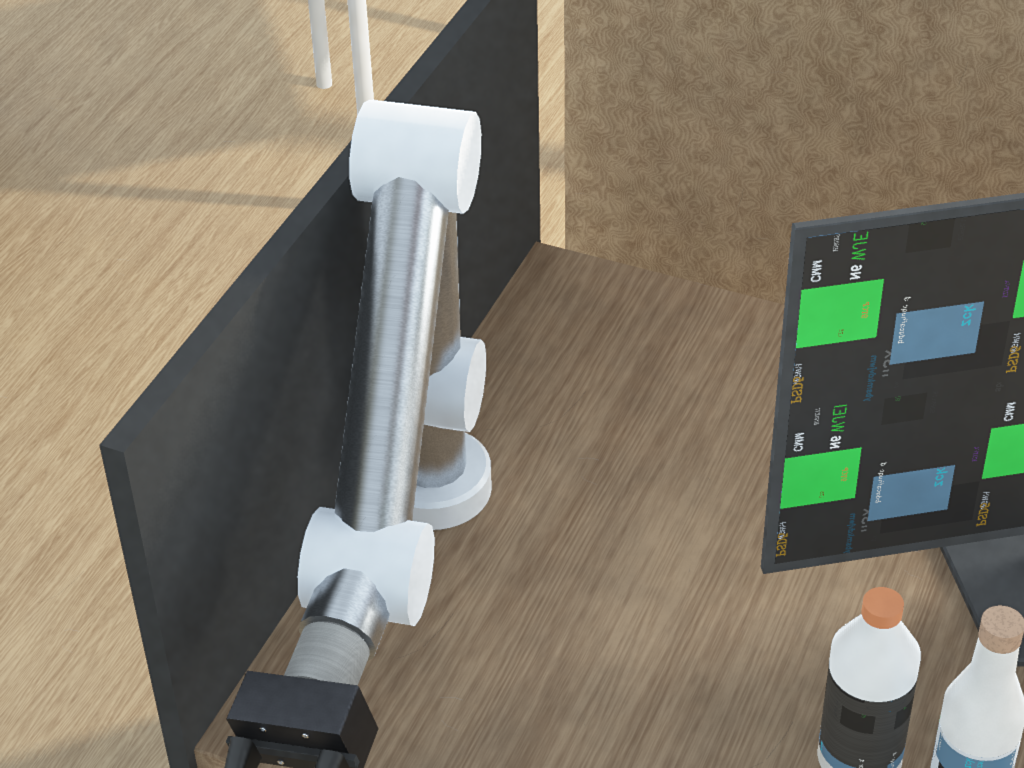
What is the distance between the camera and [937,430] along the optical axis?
5.269 feet

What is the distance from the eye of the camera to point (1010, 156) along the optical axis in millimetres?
1981

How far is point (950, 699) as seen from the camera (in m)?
1.49

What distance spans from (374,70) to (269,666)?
6.919 ft

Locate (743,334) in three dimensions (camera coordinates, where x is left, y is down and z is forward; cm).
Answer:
(-22.8, -4.9, 201.7)

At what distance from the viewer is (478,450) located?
1.85 m

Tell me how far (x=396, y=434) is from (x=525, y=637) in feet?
0.86

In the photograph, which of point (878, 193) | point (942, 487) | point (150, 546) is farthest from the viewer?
point (878, 193)

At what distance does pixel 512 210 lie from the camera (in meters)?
2.04

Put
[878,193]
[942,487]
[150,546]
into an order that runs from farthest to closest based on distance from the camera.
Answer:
[878,193], [942,487], [150,546]

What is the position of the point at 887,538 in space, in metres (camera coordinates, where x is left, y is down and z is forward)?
(-0.309, 0.127, 1.682)

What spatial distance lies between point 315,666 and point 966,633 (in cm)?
57.7

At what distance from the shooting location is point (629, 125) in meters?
2.15

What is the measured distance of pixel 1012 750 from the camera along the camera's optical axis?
4.914ft

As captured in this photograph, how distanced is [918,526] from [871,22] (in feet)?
1.75

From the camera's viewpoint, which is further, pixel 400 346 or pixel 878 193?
pixel 878 193

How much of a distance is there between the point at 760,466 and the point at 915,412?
0.31 meters

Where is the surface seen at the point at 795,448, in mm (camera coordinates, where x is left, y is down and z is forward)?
(-221, 50, 1590)

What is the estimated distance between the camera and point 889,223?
1453 mm

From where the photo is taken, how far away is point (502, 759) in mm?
1642

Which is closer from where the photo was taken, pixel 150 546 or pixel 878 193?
pixel 150 546

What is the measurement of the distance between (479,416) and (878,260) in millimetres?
562
